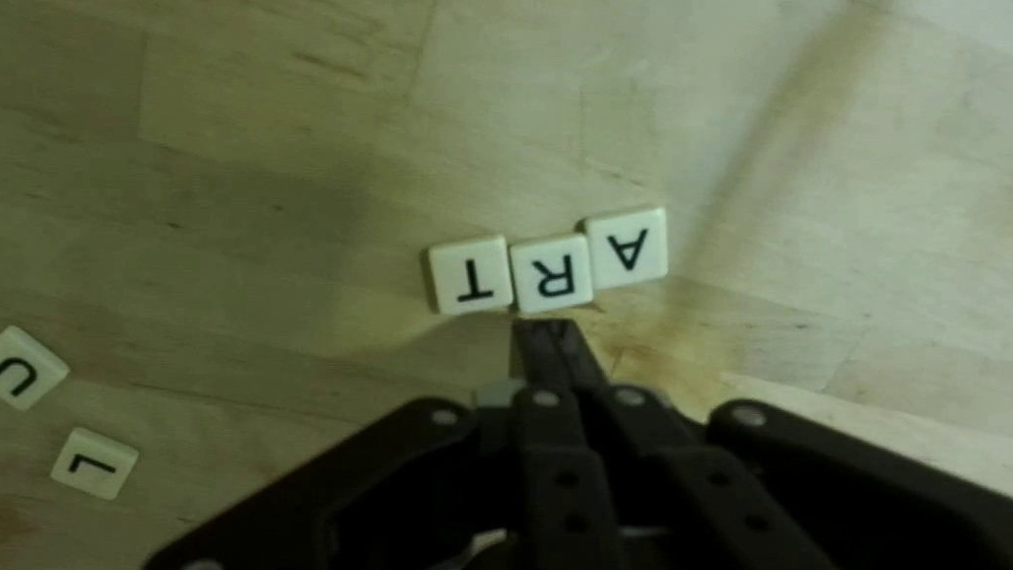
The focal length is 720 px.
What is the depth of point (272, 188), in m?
0.168
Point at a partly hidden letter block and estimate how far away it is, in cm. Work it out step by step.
Pixel: (96, 461)
Edge pixels: (62, 451), (126, 476)
Apparent size = √((126 - 62)² + (476 - 451)²) = 69 px
Actual size ≈ 1.8 cm
Depth = focal length × actual size / apparent size = 720 × 1.8 / 69 = 18.8 cm
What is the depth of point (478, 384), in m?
0.198
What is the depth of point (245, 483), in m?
0.212
